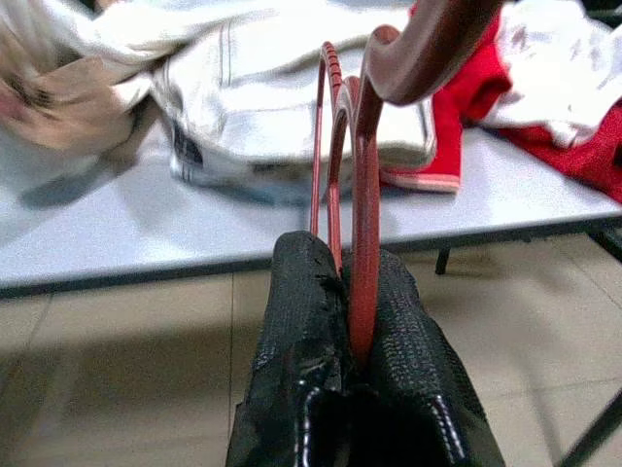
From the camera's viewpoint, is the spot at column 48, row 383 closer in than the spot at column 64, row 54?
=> no
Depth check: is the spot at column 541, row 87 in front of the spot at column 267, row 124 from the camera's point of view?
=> no
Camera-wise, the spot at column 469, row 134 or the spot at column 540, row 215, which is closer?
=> I'd say the spot at column 540, row 215.
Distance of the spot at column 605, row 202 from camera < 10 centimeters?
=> no
